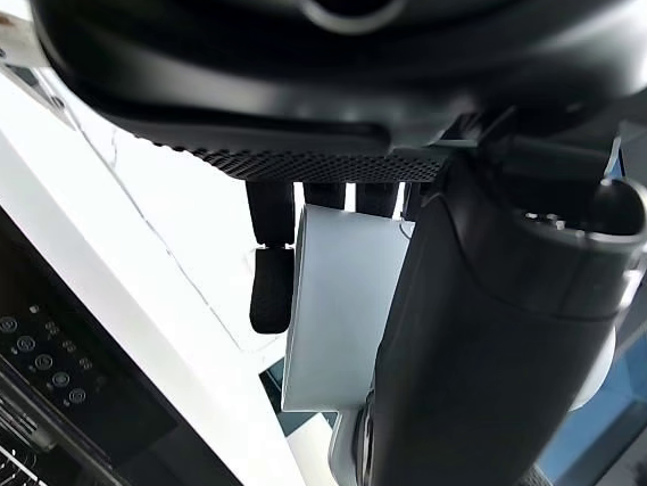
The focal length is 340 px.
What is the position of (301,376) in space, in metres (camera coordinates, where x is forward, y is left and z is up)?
(0.128, 0.008, -0.049)

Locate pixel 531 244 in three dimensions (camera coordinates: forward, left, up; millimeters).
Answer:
(59, -37, 0)

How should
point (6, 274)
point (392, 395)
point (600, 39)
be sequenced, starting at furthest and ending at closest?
point (6, 274), point (392, 395), point (600, 39)

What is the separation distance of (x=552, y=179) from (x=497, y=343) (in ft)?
0.108

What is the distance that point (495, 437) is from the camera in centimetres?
7.3

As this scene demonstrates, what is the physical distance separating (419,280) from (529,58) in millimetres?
47

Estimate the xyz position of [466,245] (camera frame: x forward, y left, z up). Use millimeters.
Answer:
(66, -28, 0)

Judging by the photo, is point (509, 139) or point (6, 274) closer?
point (509, 139)

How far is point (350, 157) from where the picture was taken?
0.255 feet

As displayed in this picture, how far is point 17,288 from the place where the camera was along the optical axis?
14.66 inches

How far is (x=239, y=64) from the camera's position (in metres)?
0.055

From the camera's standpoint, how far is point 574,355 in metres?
0.062

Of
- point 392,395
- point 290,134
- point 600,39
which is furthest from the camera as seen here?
point 392,395

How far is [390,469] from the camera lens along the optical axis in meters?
0.089

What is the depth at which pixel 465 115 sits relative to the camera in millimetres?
57

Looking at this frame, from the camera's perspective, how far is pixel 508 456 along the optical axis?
0.074m

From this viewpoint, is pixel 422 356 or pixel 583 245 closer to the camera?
pixel 583 245

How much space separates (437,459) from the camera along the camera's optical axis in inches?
3.14

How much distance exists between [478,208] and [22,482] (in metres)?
0.593

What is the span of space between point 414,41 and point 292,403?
127 mm

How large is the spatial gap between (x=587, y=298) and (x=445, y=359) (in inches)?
1.11

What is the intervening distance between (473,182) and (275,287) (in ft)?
0.314
